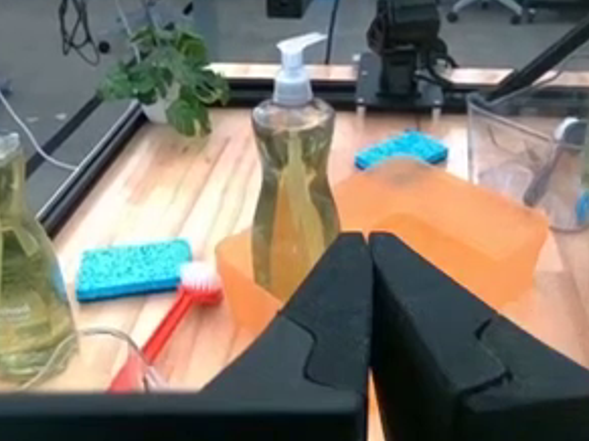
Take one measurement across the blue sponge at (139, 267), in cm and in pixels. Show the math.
Actual size ≈ 10.0 cm
Endpoints: (77, 276), (186, 262)
Apparent size = √((186 - 77)² + (276 - 262)²) = 110 px
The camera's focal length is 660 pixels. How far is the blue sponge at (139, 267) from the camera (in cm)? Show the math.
Distance = focal length · actual size / apparent size = 660 · 10.0 / 110 = 60.0 cm
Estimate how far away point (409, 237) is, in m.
0.620
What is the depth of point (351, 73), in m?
1.048
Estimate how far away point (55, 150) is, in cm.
266.9
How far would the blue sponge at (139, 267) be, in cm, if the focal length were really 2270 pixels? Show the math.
Distance = focal length · actual size / apparent size = 2270 · 10.0 / 110 = 206.4 cm
